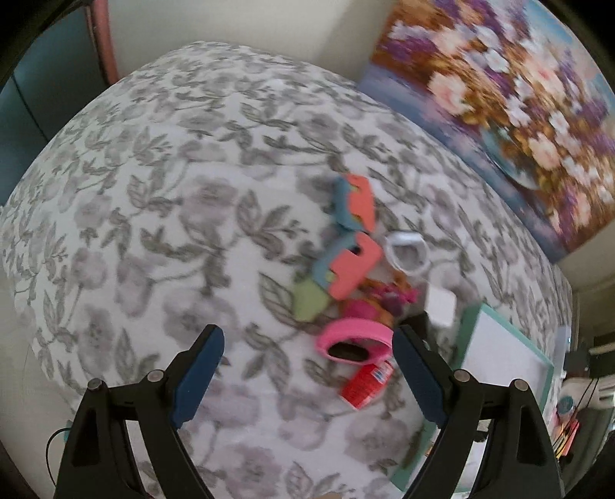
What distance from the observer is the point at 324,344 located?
0.185 meters

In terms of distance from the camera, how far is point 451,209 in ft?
0.940

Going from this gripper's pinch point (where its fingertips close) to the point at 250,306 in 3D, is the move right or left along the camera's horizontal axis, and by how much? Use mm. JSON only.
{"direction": "left", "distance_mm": 49}

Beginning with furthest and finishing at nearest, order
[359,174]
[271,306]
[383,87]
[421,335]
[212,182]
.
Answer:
[383,87]
[359,174]
[212,182]
[271,306]
[421,335]

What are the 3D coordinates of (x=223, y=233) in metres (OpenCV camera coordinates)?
(-0.081, -0.029, 0.220)

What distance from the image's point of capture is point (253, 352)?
0.192 metres

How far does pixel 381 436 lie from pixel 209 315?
0.207 meters

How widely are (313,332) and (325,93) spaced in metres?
0.375

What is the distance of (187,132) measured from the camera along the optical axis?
25.5 cm

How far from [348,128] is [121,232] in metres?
0.328

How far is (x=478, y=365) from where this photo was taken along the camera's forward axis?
0.218m

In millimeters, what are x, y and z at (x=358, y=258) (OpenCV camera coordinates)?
(48, -5, 215)

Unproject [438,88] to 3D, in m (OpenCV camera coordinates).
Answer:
(0.223, -0.296, 0.268)

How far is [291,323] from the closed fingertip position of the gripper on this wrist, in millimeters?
79

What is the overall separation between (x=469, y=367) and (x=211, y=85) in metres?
0.571

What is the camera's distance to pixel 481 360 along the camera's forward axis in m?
0.221

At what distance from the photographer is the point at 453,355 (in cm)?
21.6

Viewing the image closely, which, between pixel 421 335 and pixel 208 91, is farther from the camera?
pixel 208 91

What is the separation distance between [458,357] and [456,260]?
124 millimetres

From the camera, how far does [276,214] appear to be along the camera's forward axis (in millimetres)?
237

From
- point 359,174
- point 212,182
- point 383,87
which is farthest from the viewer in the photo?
point 383,87

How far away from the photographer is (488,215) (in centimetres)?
30.3

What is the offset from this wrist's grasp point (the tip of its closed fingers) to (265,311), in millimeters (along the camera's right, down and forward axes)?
(-37, 8, 75)

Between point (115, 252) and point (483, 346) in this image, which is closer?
point (115, 252)

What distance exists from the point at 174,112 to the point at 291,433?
44.1cm

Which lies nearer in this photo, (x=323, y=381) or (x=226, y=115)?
(x=323, y=381)

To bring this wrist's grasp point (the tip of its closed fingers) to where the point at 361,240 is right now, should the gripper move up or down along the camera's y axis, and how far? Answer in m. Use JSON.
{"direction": "up", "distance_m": 0.057}
